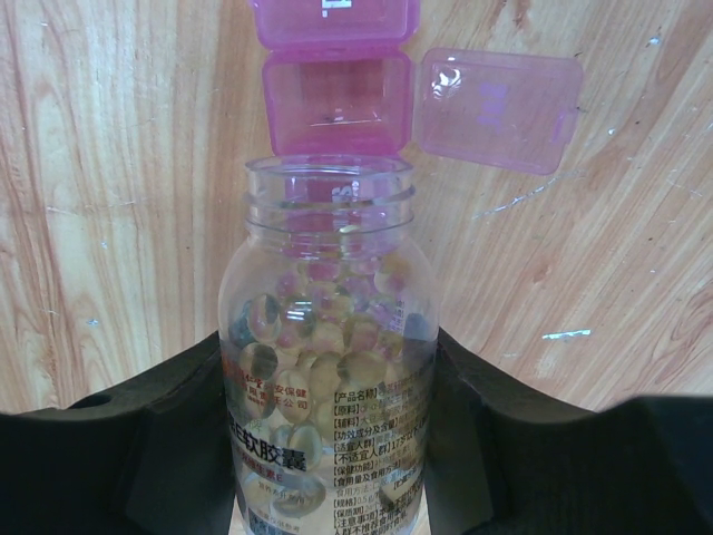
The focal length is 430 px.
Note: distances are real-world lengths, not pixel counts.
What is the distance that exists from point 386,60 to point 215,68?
0.162 ft

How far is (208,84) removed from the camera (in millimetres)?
127

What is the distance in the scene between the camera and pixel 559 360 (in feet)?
0.748

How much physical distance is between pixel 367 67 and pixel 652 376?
24.1 cm

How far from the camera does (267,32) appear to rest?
0.102m

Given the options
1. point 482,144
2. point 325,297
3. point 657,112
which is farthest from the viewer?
point 657,112

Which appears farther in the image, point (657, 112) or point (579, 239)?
point (579, 239)

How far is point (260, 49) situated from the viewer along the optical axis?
0.406ft

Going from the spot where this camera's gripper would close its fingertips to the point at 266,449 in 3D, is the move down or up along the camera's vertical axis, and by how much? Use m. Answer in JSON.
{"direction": "down", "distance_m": 0.019}

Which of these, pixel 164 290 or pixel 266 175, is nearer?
pixel 266 175

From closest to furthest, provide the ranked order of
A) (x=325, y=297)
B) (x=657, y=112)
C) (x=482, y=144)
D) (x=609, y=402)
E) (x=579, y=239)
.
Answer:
(x=325, y=297) → (x=482, y=144) → (x=657, y=112) → (x=579, y=239) → (x=609, y=402)

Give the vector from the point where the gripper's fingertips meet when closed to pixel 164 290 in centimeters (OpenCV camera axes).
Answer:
(-6.6, -1.0, 1.7)

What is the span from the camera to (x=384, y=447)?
0.294 feet

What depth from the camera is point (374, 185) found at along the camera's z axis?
3.23 inches

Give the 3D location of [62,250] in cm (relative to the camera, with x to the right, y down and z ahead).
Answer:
(-10.2, -0.5, 15.1)

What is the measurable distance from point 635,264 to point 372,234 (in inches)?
6.63

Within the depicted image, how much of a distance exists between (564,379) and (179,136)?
0.225m

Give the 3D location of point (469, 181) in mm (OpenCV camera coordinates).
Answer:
(42, -31, 158)

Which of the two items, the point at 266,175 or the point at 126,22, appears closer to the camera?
the point at 266,175

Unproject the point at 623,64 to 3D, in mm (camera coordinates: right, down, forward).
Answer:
(89, -66, 141)

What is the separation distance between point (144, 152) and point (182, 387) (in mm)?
85

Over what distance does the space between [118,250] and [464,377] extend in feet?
0.420

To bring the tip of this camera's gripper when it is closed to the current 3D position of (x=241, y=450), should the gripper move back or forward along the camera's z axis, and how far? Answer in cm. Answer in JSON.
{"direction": "back", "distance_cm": 5.4}

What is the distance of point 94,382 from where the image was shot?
0.189 m

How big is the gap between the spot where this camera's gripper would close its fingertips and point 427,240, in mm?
51

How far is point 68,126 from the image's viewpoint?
128 millimetres

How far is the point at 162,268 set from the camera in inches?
6.32
